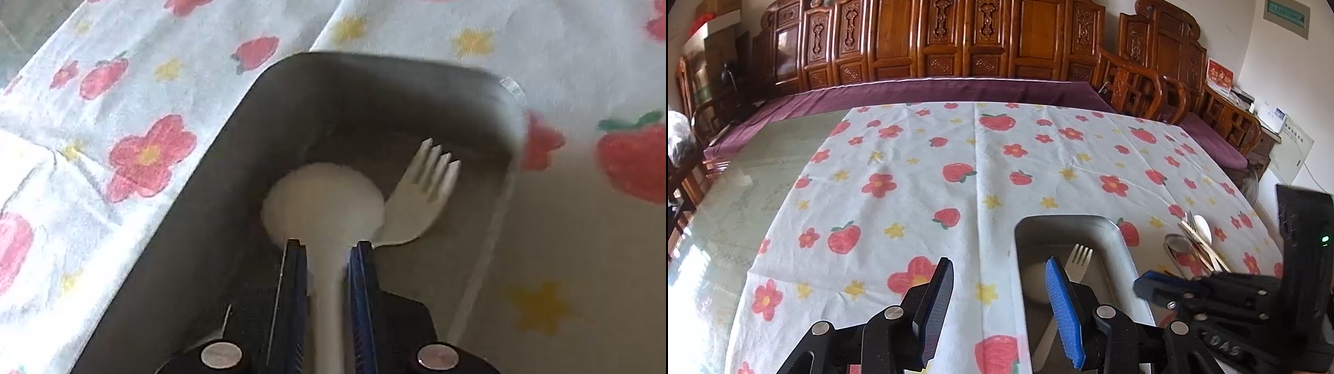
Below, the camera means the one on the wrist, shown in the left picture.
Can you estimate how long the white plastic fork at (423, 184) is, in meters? That's around 0.048 m.
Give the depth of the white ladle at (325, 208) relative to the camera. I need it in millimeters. That's 225 mm.
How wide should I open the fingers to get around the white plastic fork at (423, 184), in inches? I'd put it at 0.9 in.
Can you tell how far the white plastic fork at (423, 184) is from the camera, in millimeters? Roughly 222 mm.
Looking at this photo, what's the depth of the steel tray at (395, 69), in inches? It's roughly 8.6 in from the lens.
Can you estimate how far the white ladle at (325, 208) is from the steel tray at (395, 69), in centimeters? My estimate is 6.9 cm.
